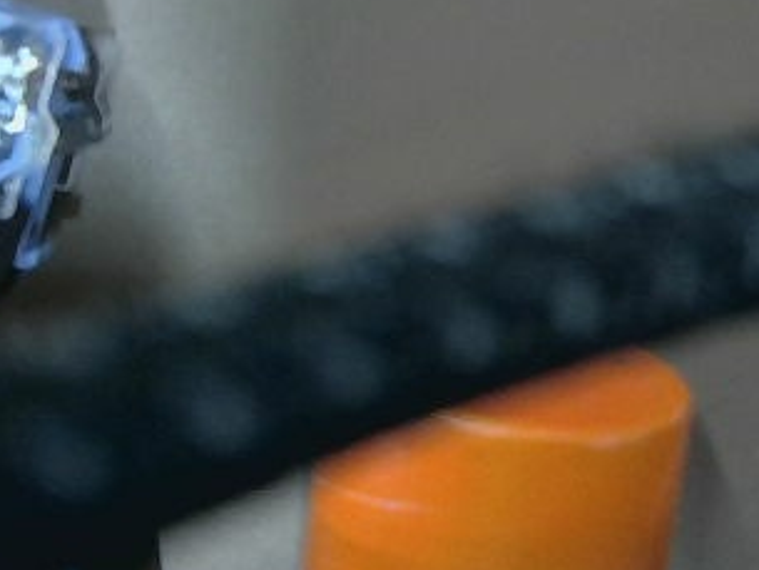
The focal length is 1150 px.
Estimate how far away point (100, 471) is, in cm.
15.6
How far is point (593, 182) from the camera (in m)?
0.167
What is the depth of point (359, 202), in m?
0.167
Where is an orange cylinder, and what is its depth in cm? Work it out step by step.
Location: (486, 543)
Endpoints: (307, 543), (668, 543)
Size in the image = 668 − 307 = 361 px
True size ≈ 4.3 cm
Distance from the camera = focal length × true size / size in the image = 1150 × 4.3 / 361 = 13.7 cm
